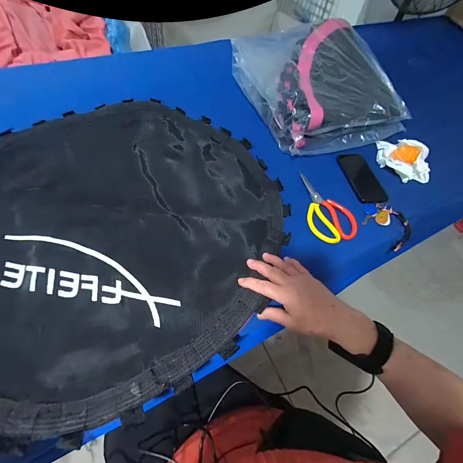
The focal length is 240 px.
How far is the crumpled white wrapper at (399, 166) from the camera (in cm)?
66.6
